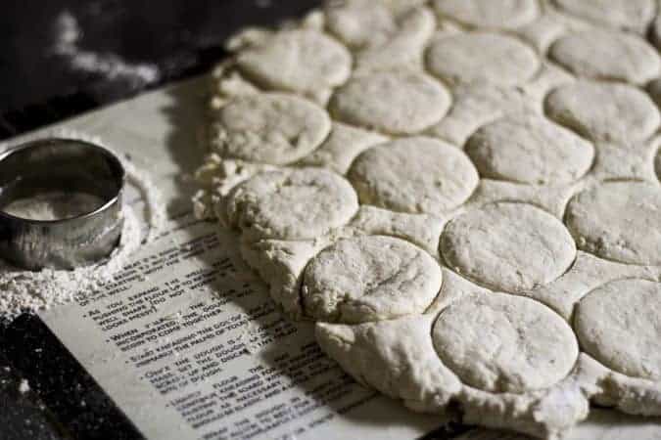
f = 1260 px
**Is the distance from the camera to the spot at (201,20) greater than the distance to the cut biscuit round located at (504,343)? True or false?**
True.

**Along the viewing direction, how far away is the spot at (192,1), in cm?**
77.0

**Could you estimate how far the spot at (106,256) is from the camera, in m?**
0.586

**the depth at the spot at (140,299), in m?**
0.570

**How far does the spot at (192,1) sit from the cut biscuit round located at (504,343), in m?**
0.341

